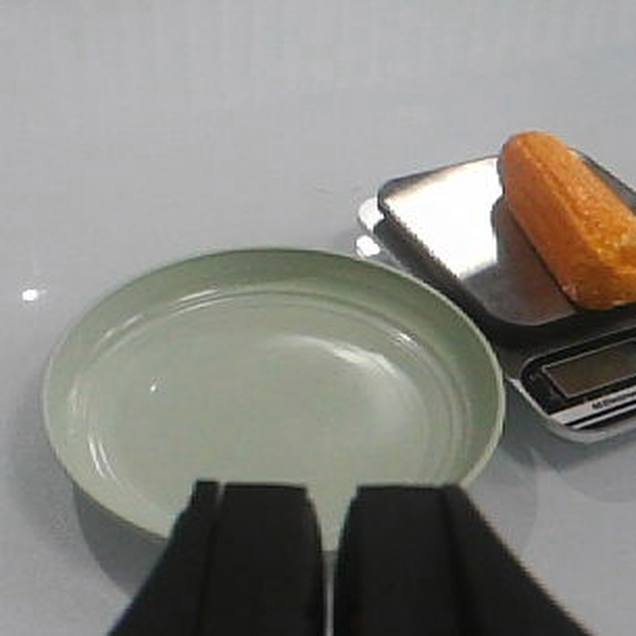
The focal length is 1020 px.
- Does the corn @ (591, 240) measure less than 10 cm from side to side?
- yes
